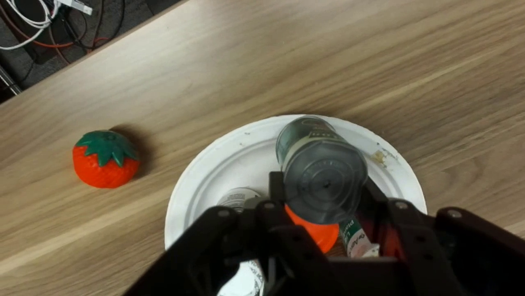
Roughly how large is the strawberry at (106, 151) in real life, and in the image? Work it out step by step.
Actual span ≈ 4.2 cm
Edges: (106, 130), (106, 187)
Apparent span = 187 − 130 = 57 px
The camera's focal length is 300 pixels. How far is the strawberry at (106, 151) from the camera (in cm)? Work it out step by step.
Depth = focal length × actual span / apparent span = 300 × 4.2 / 57 = 22.1 cm
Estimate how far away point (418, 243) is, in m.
0.094
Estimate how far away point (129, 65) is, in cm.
22.9
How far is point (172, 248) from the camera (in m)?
0.098
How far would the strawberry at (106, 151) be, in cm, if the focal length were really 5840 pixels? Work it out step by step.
Depth = focal length × actual span / apparent span = 5840 × 4.2 / 57 = 430.3 cm
